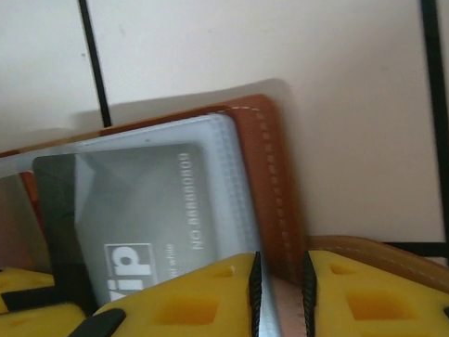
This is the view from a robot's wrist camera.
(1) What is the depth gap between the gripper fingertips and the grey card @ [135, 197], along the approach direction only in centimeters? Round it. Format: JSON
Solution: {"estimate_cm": 2}
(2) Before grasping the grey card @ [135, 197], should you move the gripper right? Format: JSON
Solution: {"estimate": false}
